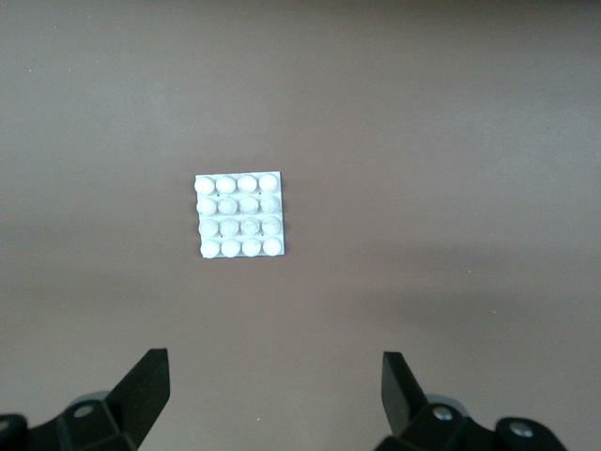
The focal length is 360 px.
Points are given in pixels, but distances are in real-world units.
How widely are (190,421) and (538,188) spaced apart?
0.679 metres

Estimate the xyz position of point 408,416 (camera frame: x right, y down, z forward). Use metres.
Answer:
(0.035, 0.063, 0.120)

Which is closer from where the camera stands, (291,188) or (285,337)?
(291,188)

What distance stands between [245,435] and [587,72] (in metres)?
0.776

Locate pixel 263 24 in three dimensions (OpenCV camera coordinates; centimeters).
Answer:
(-5.6, -28.8, 51.5)

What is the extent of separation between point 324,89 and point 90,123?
355mm

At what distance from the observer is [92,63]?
0.529 meters

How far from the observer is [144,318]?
592mm

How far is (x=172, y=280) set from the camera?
58.1 centimetres

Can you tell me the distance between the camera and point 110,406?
0.118 metres

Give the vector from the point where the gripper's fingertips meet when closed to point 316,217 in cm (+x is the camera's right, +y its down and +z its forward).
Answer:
(3.2, -7.4, 39.4)

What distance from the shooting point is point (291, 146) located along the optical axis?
54.1cm

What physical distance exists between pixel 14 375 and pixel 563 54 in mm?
1000

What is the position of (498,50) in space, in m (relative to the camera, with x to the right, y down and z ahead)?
(0.278, -0.251, 0.512)

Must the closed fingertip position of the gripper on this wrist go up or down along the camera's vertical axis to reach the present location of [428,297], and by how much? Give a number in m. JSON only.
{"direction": "down", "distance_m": 0.052}

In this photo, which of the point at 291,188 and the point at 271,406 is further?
the point at 271,406

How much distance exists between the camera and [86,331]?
59.8 cm

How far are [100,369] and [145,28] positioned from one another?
0.547 metres

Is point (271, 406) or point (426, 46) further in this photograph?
point (271, 406)

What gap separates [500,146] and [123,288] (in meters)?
0.625

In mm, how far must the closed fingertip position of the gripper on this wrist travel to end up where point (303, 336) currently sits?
442

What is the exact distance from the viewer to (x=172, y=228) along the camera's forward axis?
567 millimetres

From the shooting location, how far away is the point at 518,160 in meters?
0.536

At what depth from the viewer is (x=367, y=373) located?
597mm

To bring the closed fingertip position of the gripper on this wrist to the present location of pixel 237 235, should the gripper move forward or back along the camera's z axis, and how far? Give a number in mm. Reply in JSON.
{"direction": "forward", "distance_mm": 396}
